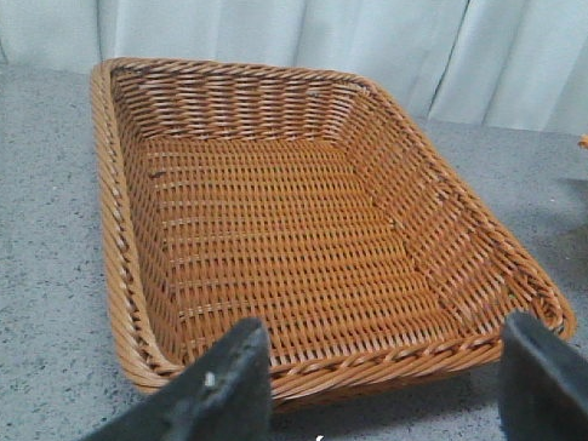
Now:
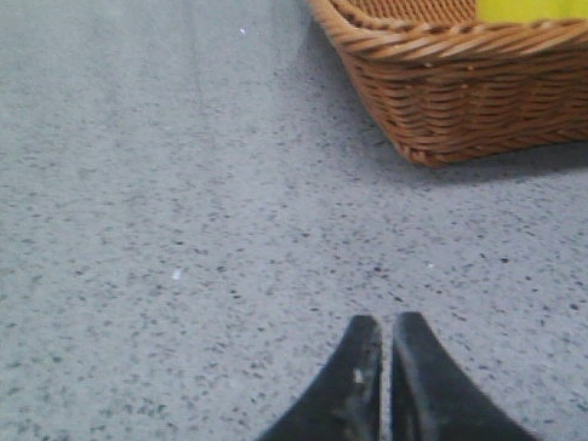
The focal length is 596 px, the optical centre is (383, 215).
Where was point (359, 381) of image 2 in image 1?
on the gripper
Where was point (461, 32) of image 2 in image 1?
hidden
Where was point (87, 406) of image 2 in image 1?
out of view
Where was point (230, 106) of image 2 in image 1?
[20, 323]
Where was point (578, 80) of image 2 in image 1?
[338, 392]
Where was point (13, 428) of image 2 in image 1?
out of view
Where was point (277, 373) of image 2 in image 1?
out of view
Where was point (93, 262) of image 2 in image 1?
out of view
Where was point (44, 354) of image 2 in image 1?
out of view
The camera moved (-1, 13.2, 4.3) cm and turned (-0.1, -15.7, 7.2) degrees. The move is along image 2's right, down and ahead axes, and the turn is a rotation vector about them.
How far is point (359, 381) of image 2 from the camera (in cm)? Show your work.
Same point in image 1: it moves with the camera, so can't triangulate
Depth by eye ~ 8.5 cm
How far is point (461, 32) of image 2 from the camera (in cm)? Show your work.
Same point in image 1: hidden, so can't triangulate
Depth by eye ~ 20.7 cm
